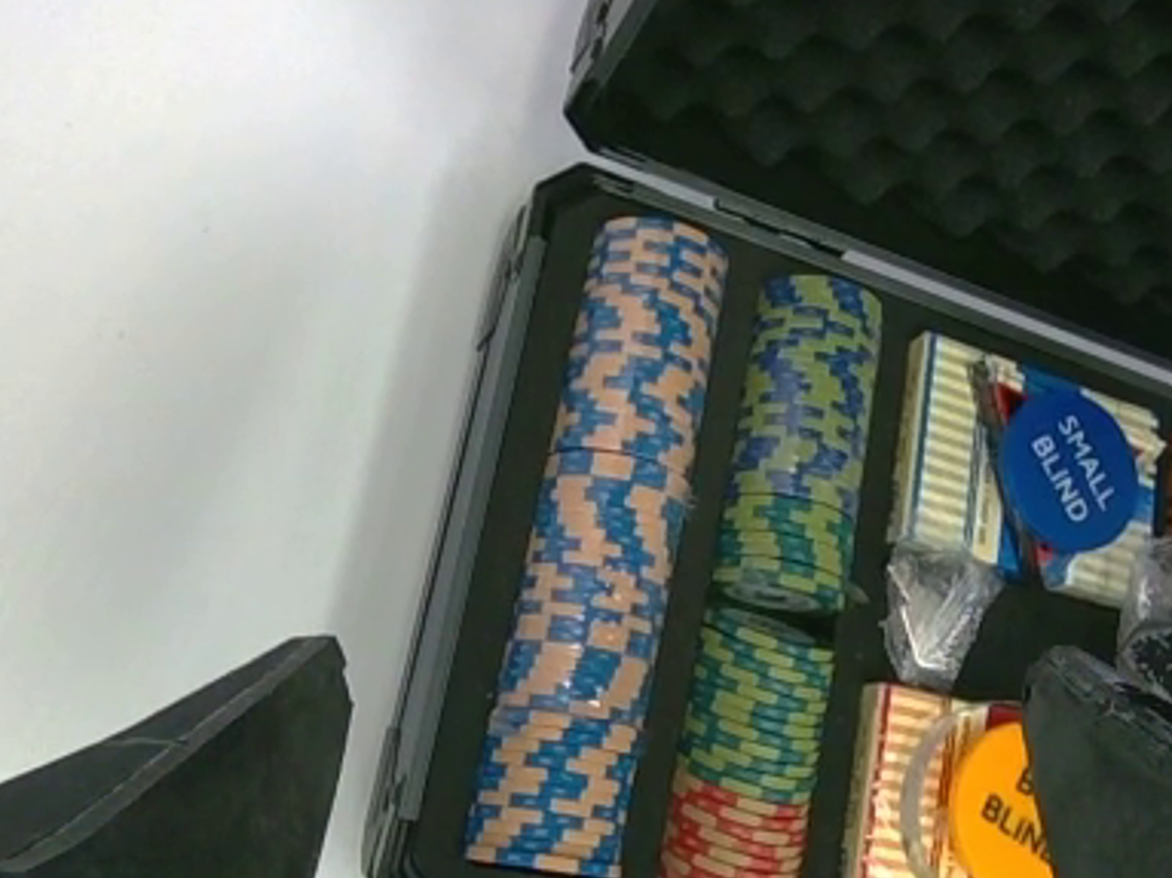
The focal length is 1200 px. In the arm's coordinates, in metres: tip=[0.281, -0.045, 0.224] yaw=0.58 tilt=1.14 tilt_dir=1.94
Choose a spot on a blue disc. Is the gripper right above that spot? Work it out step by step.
Blue disc: pixel (1066, 454)
Going straight down, the gripper lands at: (417, 733)
Error right in the picture ≈ 0.181 m
Error up in the picture ≈ 0.082 m
Picture right, in the arm's axes = (cos(yaw), sin(yaw)) = (cos(0.58), sin(0.58)) = (0.836, 0.548)
Picture up, in the arm's axes = (-sin(yaw), cos(yaw)) = (-0.548, 0.836)
Move = error right · picture right + error up · picture up = 0.181 · (0.836, 0.548) + 0.082 · (-0.548, 0.836) = (0.106, 0.168) m
Goal = tip + move = (0.281, -0.045) + (0.106, 0.168) = (0.387, 0.123) m
Length of the move = √(0.106² + 0.168²) = 0.199 m
Lined up (within 0.02 m)? 0.199 ≥ 0.02, so no
